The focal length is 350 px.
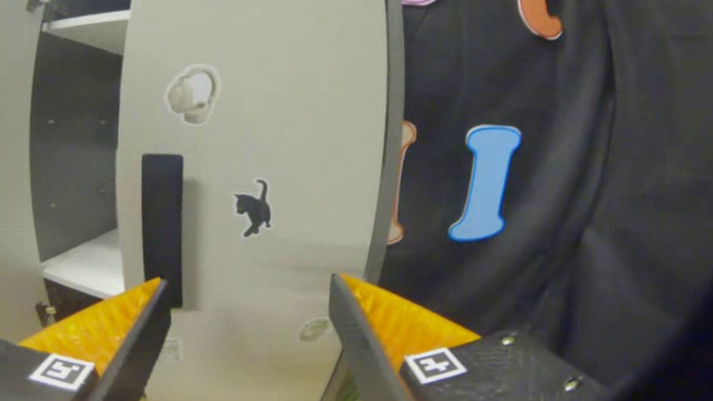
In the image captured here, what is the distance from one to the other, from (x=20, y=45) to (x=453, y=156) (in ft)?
2.870

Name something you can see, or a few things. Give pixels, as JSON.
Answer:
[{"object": "dark handle", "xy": [161, 228]}, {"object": "black cat", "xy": [254, 209]}]

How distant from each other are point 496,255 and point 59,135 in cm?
106.4

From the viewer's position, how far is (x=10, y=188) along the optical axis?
0.273 meters

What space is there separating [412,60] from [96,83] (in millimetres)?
668

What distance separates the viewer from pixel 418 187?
0.804 metres

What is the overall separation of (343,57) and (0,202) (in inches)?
18.89

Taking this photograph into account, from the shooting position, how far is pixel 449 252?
88.6 cm

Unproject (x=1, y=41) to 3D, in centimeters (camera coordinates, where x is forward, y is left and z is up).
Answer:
(19.0, 41.8, 20.7)

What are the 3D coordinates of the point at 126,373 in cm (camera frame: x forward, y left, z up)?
(7.3, 6.1, -6.5)

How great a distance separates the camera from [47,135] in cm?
34.0

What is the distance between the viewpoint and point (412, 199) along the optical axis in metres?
0.815

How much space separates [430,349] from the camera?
10.1 cm

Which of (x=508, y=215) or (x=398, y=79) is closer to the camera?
(x=398, y=79)

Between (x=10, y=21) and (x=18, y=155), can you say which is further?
(x=18, y=155)

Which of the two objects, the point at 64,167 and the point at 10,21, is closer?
the point at 10,21

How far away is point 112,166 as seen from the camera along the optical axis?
55.9cm

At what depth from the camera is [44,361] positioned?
0.053 m
